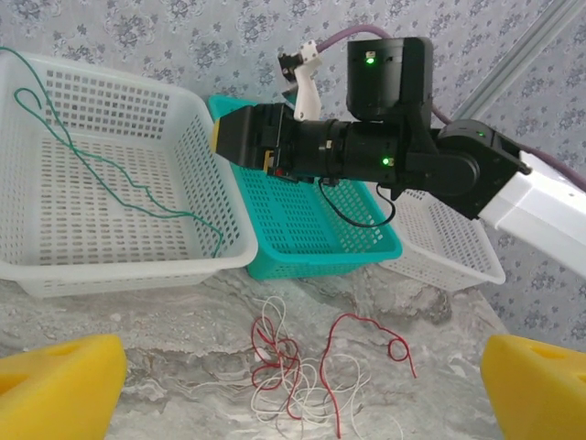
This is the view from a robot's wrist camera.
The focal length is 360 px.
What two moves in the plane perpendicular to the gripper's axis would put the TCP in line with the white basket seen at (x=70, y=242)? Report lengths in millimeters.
The gripper should go 279 millimeters to the left and 137 millimeters down.
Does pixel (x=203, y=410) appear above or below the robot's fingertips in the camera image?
Pixel (x=203, y=410) appears below the robot's fingertips in the camera image.
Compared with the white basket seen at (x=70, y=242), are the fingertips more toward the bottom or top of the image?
The fingertips are nearer the bottom of the image than the white basket seen at (x=70, y=242).
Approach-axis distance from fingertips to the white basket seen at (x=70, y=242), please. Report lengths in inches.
11.9 inches.
